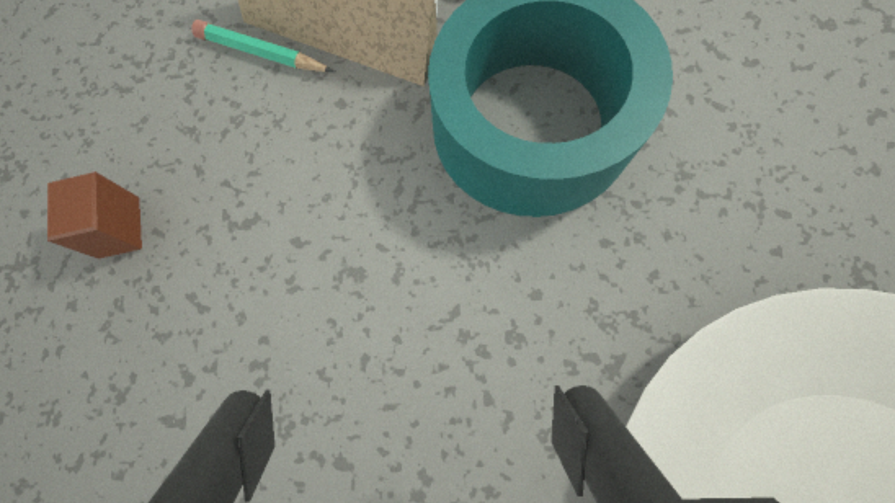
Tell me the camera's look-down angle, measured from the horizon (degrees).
74

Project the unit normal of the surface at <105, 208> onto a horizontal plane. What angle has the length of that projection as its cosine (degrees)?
0

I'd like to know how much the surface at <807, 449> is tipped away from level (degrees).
0

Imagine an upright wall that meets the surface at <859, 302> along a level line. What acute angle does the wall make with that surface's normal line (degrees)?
22

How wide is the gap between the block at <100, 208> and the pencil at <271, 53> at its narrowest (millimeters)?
106

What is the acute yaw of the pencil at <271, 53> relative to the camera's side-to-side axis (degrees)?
21

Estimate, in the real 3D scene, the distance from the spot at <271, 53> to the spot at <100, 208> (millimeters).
129

